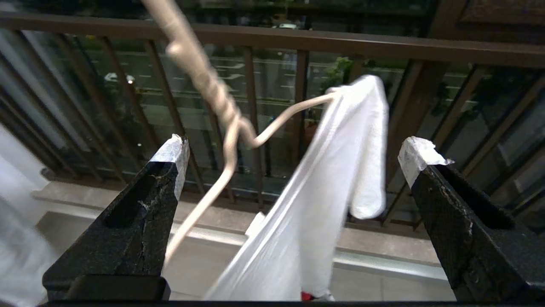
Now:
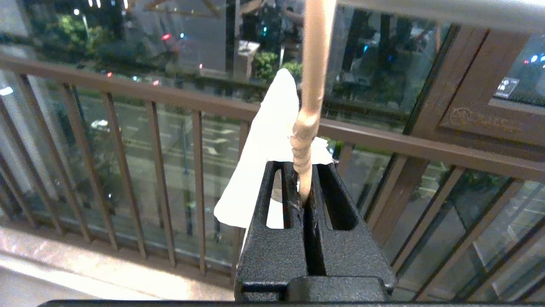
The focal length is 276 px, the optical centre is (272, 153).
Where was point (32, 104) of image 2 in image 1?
[39, 64]
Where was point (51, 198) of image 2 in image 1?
[84, 151]
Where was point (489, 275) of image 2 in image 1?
[512, 172]
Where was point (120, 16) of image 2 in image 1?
out of view
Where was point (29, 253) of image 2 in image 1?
[80, 201]
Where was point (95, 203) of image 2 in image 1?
[124, 151]
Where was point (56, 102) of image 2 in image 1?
[64, 60]
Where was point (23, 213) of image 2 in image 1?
[65, 167]
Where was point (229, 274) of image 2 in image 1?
[256, 200]
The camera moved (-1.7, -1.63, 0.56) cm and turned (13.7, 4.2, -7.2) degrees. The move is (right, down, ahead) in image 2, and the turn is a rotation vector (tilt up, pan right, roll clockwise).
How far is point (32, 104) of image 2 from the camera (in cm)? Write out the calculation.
Match in image 1: (39, 64)
Lens distortion: small
Without the rotation = (39, 64) rotated by (-13.7, -4.2, 7.2) degrees = (27, 100)
Disparity in x = 27 - 32 = -5 px, too small to triangulate
Depth by eye ≈ 84.4 cm
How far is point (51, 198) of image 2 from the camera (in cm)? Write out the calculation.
Match in image 1: (84, 151)
Lens distortion: small
Without the rotation = (84, 151) rotated by (-13.7, -4.2, 7.2) degrees = (47, 193)
Disparity in y = 193 - 198 = -5 px, too small to triangulate
Depth by eye ≈ 112.2 cm
